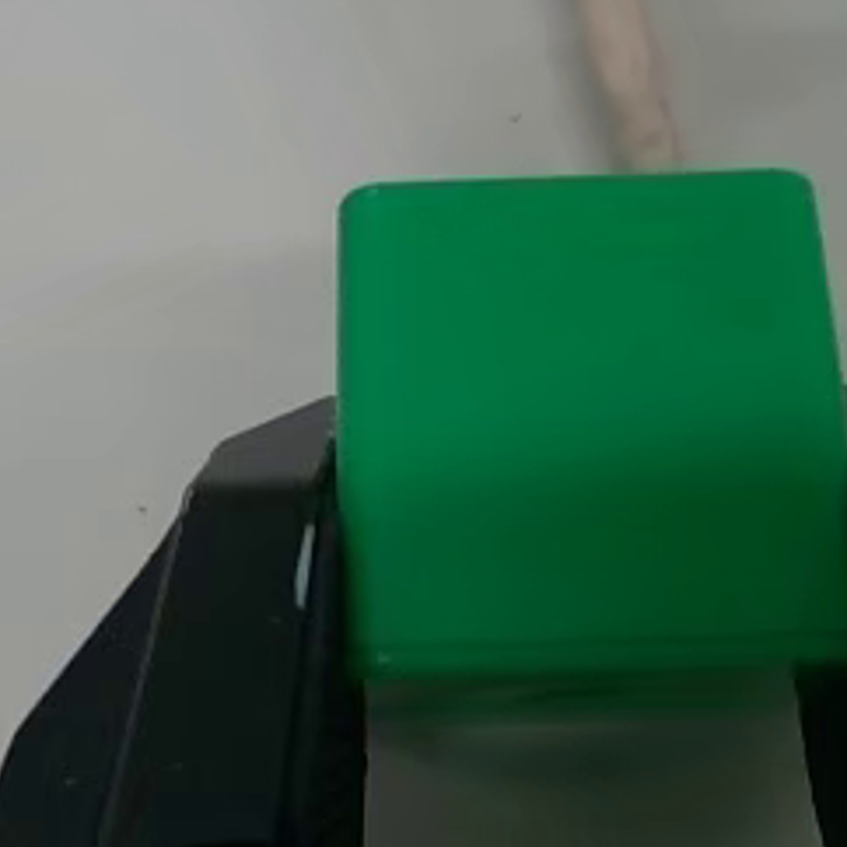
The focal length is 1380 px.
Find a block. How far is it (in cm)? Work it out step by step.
Position in the image: (600, 421)
Edges: (336, 446), (846, 407)
Size in pixels = sqrt((846 - 336)^2 + (446 - 407)^2) = 511 px
Physical size: about 2.8 cm
Distance from the camera = focal length * physical size / size in pixels = 1380 * 2.8 / 511 = 7.6 cm
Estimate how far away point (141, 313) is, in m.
0.107
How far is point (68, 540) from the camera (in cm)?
10.0
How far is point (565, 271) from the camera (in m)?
0.078
